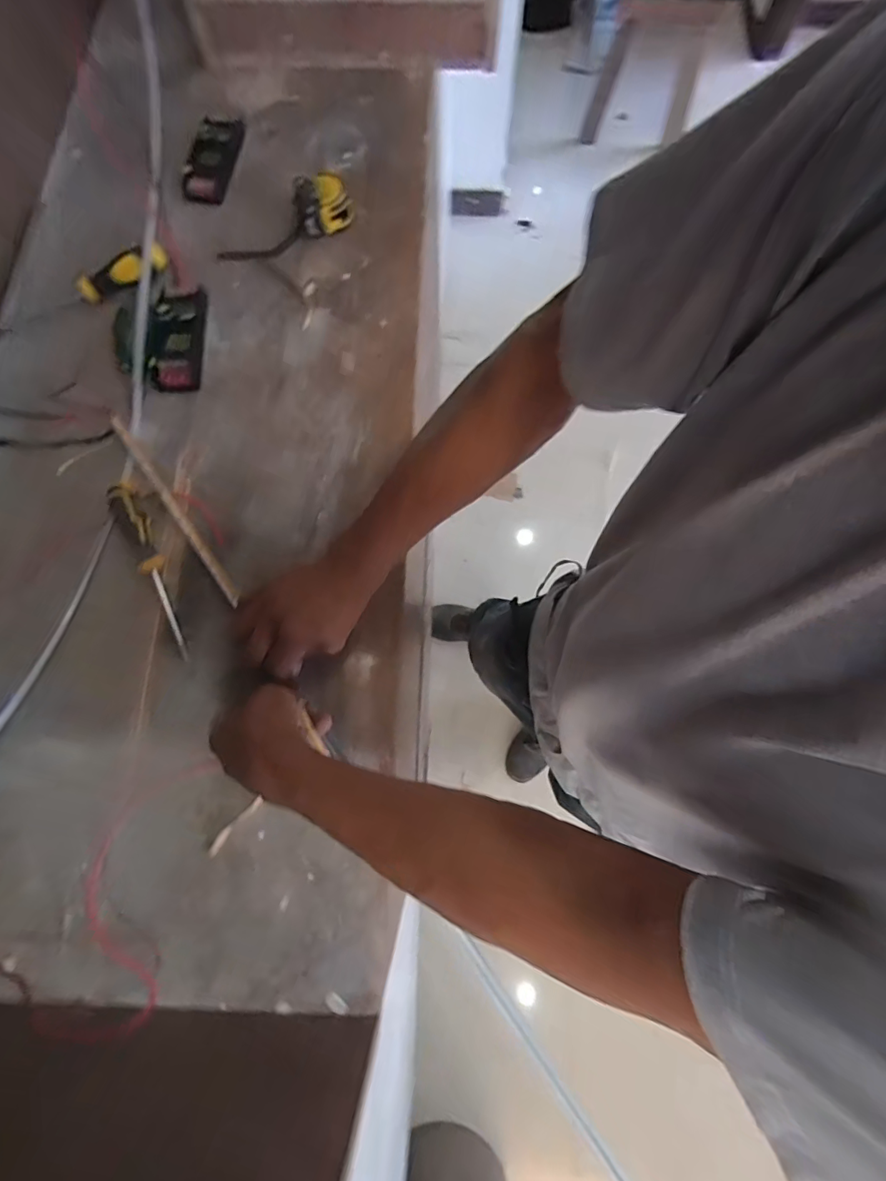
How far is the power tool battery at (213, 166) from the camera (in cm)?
65.1
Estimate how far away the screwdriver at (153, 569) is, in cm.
49.5
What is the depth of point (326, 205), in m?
0.60
